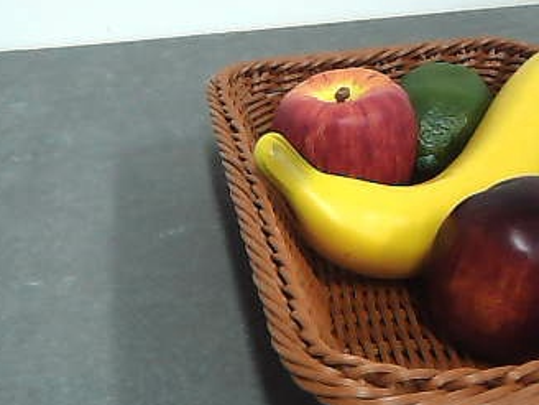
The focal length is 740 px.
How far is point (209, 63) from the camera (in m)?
0.646
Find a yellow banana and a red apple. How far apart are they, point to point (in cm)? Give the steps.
Yellow banana: pixel (373, 229), depth ≈ 30.4 cm
Red apple: pixel (349, 119), depth ≈ 33.8 cm
Difference across the image ≈ 5.1 cm
Depth difference = 33.8 − 30.4 = 3.4 cm
Distance = √(difference across the image² + depth difference²) = √(5.1² + 3.4²) = 6.1 cm
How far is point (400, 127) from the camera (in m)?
0.344
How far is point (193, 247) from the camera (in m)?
0.395
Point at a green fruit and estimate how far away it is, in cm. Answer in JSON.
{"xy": [451, 97], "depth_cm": 38.5}
